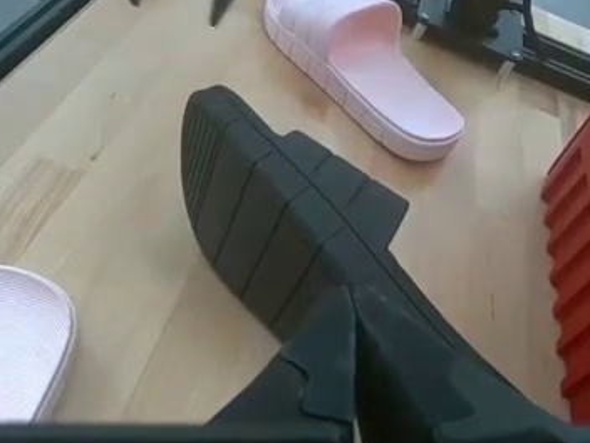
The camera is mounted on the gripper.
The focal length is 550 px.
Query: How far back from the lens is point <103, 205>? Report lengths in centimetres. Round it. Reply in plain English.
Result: The range from the camera to point <103, 205> is 36 cm.
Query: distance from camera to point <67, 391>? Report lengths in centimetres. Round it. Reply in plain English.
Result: The range from the camera to point <67, 391> is 28 cm.
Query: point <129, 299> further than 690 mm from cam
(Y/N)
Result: N
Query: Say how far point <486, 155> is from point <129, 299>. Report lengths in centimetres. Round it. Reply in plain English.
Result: Point <486, 155> and point <129, 299> are 35 cm apart.
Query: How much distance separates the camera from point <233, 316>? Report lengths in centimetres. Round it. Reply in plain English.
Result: The camera sees point <233, 316> at a depth of 34 cm.
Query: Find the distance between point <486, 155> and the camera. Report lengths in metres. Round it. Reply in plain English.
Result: Point <486, 155> is at a depth of 0.51 m.
